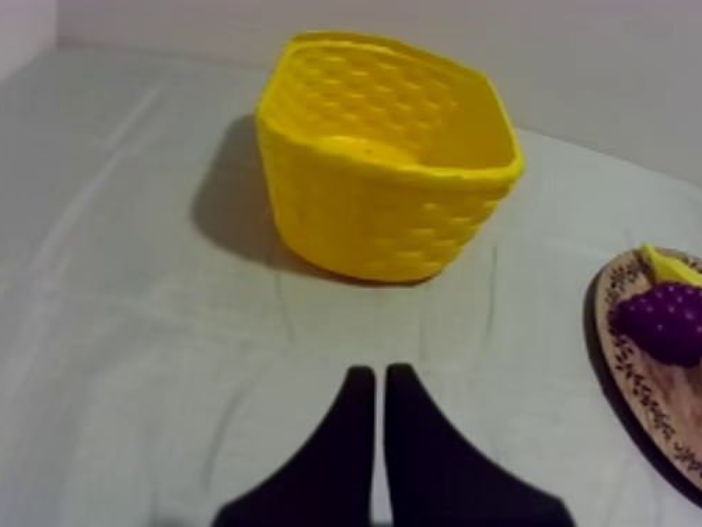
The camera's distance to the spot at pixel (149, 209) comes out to 43 centimetres.
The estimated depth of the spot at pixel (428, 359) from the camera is 37 centimetres.
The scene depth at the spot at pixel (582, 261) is 50 centimetres.
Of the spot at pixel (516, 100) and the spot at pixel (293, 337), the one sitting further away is the spot at pixel (516, 100).
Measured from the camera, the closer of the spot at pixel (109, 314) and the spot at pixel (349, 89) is the spot at pixel (109, 314).
